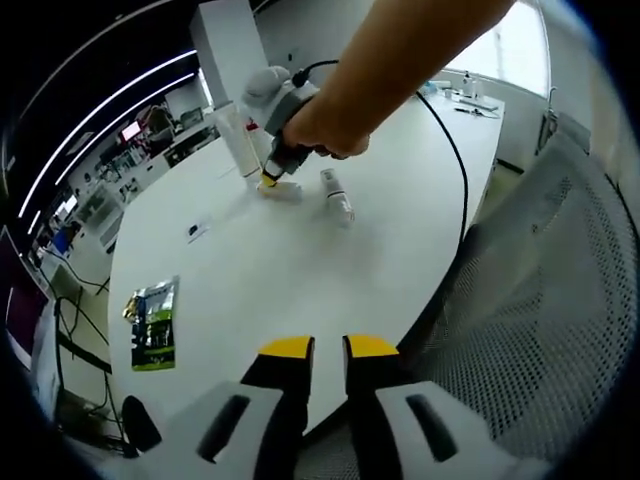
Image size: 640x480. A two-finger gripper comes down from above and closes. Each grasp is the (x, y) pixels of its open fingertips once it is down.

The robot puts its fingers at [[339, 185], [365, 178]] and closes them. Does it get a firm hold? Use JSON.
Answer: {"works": false, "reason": "finger_hits_object"}

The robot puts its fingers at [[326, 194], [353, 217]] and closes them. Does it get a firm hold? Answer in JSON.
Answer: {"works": false, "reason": "too_narrow"}

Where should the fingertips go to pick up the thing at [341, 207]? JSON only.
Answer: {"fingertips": [[321, 202], [349, 194]]}

